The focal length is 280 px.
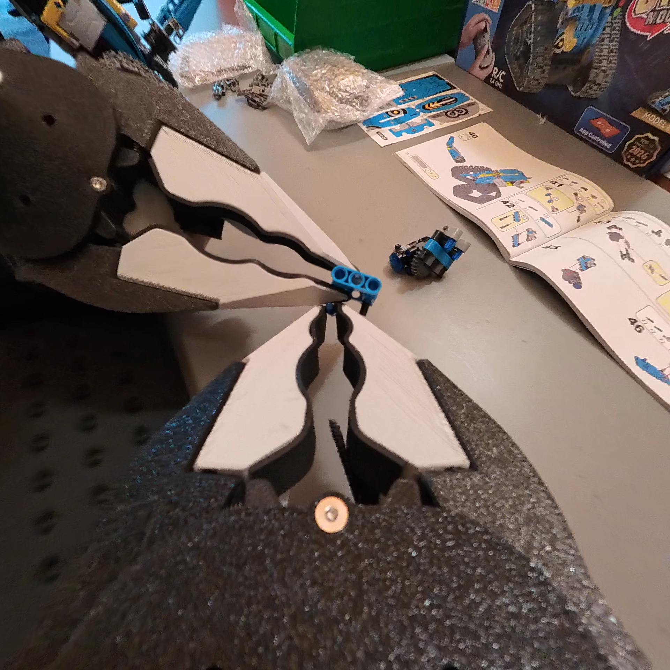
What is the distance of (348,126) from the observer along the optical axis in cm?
35.5

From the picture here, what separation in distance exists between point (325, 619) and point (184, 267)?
124 mm

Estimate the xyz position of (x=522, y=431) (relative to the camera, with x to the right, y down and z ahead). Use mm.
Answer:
(122, 63, 182)

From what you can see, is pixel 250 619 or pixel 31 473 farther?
pixel 31 473

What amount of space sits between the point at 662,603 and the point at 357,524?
8.33 inches

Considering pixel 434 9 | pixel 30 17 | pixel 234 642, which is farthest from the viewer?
pixel 434 9

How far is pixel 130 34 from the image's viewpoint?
0.275m

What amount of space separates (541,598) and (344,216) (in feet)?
0.938

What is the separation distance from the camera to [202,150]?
0.117 meters

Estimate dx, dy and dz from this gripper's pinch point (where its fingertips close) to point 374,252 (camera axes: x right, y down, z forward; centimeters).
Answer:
(3.7, -6.0, 10.4)

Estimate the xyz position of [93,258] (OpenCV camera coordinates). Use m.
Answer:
(-0.097, -0.031, 0.113)

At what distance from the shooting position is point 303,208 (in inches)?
11.28

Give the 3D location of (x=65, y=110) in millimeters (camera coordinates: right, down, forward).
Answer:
(-98, -82, 102)

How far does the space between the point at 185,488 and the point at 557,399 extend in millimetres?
226

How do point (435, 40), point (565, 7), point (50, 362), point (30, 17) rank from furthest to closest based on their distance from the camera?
1. point (435, 40)
2. point (565, 7)
3. point (30, 17)
4. point (50, 362)

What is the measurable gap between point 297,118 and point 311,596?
16.66 inches

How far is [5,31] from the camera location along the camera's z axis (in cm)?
110.1

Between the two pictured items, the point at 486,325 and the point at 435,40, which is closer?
the point at 486,325

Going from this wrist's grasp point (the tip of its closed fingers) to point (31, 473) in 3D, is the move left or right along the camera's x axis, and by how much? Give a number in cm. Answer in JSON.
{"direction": "left", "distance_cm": 16.0}

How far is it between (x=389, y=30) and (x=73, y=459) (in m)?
0.577

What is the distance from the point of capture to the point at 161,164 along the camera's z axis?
0.375ft

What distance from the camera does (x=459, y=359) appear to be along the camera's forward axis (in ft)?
0.677

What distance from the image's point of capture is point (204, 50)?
40.7 cm

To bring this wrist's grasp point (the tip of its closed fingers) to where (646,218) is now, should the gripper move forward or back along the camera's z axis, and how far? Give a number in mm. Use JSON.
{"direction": "forward", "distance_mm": 93}

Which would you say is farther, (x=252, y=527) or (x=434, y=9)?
(x=434, y=9)

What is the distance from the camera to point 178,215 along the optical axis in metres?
0.139

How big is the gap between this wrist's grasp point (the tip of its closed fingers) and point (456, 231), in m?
0.123
